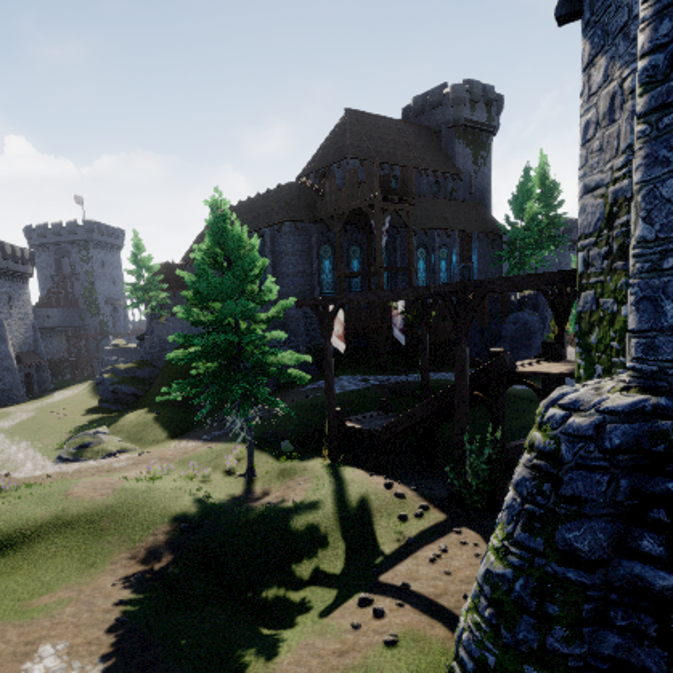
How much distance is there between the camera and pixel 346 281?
41129 mm

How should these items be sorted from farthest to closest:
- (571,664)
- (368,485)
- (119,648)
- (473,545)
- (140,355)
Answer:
(140,355) > (368,485) > (473,545) > (119,648) > (571,664)

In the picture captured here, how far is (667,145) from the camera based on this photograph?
5.62 metres

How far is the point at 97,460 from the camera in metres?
26.8

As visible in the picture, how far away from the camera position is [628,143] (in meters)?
10.1

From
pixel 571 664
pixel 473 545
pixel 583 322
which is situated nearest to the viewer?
pixel 571 664

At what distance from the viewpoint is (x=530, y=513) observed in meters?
5.84

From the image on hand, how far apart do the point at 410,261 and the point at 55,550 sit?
27788 millimetres

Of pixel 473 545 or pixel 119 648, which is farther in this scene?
pixel 473 545

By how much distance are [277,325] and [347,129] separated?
21239 millimetres

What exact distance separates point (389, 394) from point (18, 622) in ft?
72.6

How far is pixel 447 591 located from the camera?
11117 mm

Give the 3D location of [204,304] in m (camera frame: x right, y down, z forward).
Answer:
(-5.18, -1.16, 19.73)

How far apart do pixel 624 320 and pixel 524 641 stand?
21.9ft

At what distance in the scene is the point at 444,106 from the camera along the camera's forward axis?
56022 millimetres

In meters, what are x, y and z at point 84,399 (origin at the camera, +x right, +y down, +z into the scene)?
(-26.87, 6.72, 51.52)

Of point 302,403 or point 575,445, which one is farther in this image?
point 302,403

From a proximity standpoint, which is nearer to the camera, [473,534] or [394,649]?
[394,649]

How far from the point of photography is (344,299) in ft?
63.5

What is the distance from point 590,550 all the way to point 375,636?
583 cm

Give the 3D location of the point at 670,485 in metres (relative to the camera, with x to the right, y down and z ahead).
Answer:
(3.15, 1.46, 5.14)

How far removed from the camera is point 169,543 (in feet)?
48.5

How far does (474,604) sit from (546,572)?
4.14 ft
